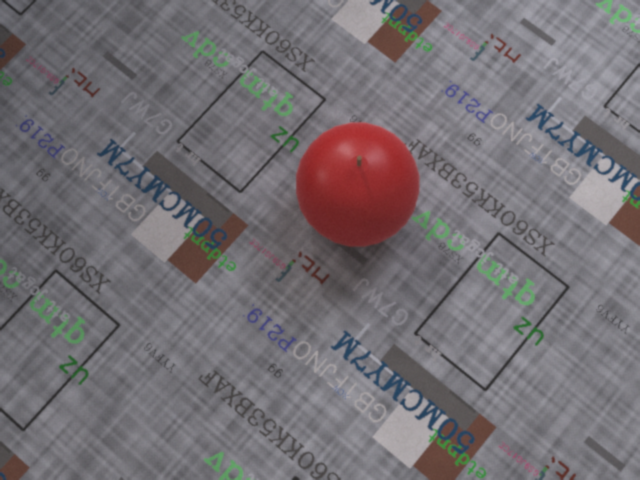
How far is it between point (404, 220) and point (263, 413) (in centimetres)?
13.7

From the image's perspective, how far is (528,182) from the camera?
677 millimetres

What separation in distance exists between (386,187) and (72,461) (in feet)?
0.777

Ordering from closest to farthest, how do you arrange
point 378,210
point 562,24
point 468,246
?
point 378,210 → point 468,246 → point 562,24

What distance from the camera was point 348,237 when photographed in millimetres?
625

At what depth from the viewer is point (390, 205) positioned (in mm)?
615

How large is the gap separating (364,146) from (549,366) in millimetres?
169

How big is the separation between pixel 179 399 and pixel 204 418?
1.8cm

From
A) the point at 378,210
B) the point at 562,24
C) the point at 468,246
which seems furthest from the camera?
the point at 562,24

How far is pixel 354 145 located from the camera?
616mm

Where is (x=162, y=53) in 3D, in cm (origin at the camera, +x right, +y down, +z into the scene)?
(-10.0, -11.9, 70.5)

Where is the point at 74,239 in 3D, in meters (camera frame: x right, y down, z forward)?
(-0.148, 0.000, 0.669)

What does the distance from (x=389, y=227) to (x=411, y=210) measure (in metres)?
0.018

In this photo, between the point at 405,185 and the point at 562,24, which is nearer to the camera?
the point at 405,185

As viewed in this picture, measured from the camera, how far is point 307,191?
62.2cm

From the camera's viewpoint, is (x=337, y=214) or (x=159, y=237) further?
(x=159, y=237)

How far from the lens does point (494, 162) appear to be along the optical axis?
2.235 feet

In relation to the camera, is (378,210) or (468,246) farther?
(468,246)

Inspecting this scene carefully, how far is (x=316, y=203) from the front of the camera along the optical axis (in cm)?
61.8

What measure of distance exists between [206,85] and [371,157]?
5.57 inches

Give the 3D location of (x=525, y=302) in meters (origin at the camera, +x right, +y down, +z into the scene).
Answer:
(0.122, 0.037, 0.655)

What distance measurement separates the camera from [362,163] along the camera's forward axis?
61.1 cm

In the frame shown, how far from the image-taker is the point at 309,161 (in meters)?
0.624
